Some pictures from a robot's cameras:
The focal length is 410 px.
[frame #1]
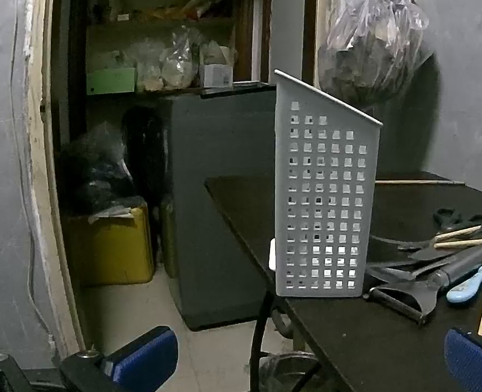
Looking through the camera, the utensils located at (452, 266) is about thirty-four centimetres away.
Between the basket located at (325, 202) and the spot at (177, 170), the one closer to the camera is the basket located at (325, 202).
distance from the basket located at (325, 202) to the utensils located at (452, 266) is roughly fourteen centimetres
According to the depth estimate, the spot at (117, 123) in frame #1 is two hundred five centimetres from the camera.
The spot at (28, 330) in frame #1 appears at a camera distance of ninety-nine centimetres.
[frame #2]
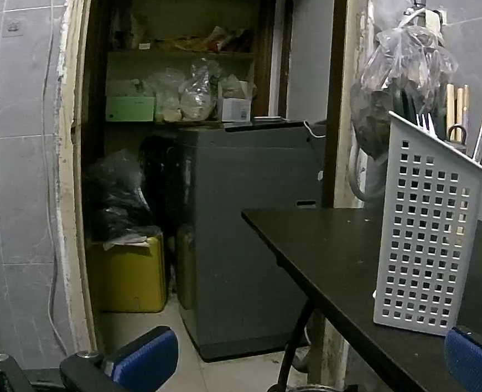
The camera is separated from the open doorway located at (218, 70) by two hundred twenty-four centimetres.
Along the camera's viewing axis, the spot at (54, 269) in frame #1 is ninety-nine centimetres out.
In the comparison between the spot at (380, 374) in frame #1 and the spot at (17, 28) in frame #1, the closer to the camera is the spot at (380, 374) in frame #1.
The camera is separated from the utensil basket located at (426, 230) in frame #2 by twenty-nine centimetres.
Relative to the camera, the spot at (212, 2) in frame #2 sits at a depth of two hundred sixteen centimetres.
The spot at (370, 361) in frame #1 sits twenty-four centimetres from the camera.
